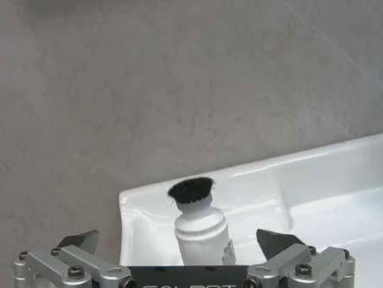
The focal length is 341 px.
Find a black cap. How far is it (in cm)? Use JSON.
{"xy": [191, 190], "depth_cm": 25.3}
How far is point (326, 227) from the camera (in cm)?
41.0
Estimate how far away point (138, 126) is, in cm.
45.6
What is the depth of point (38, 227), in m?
0.497
